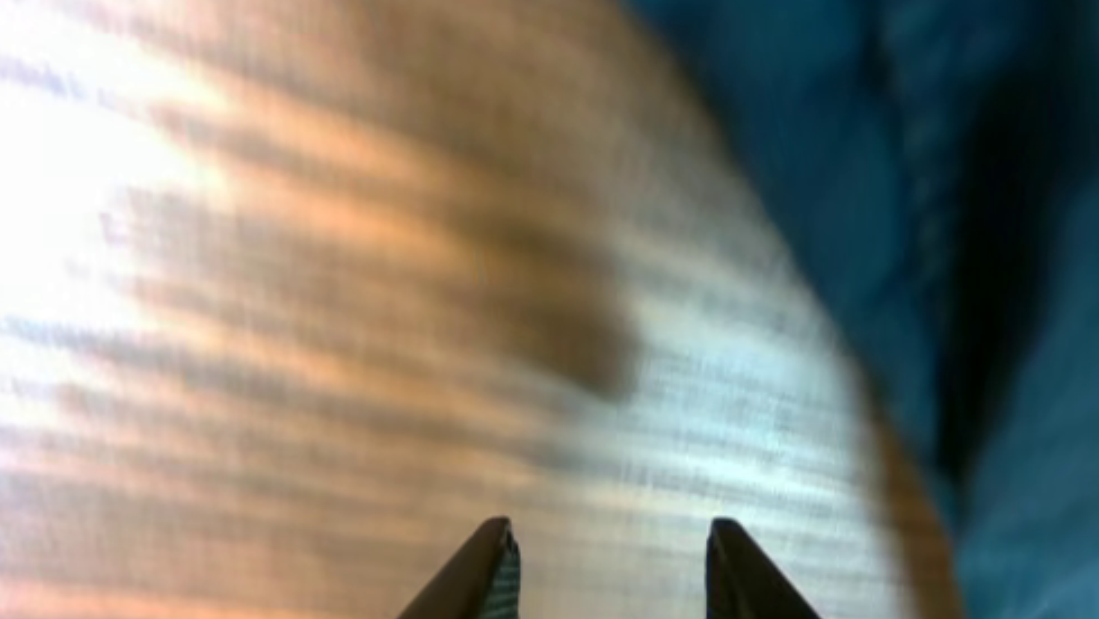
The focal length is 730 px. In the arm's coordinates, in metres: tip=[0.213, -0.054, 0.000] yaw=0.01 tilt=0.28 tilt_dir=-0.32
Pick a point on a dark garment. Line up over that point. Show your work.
Dark garment: pixel (1012, 70)
Going straight down, the gripper lands at: (583, 467)
Gap right in the image ≈ 0.055 m
Gap up in the image ≈ 0.056 m
Image right, in the arm's axes = (cos(yaw), sin(yaw)) = (cos(0.01), sin(0.01)) = (1.000, 0.010)
Image up, in the arm's axes = (-sin(yaw), cos(yaw)) = (-0.010, 1.000)
Move = gap right · image right + gap up · image up = 0.055 · (1.000, 0.010) + 0.056 · (-0.010, 1.000) = (0.054, 0.057) m
New position = tip + move = (0.213, -0.054) + (0.054, 0.057) = (0.267, 0.003) m
Distance to move = √(0.054² + 0.057²) = 0.079 m
Lined up already (within 0.02 m)? 0.079 ≥ 0.02, so no
